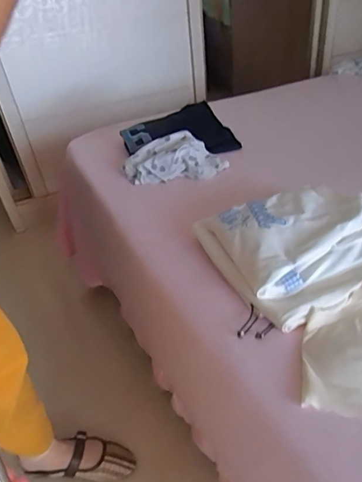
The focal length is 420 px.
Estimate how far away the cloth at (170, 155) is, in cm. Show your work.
Edge pixels: (123, 169), (228, 161)
True size ~ 24.0 cm
Size in the image = sqrt((228 - 123)**2 + (169 - 161)**2) = 105 px
Distance from the camera = focal length * true size / size in the image = 420 * 24.0 / 105 = 96.0 cm
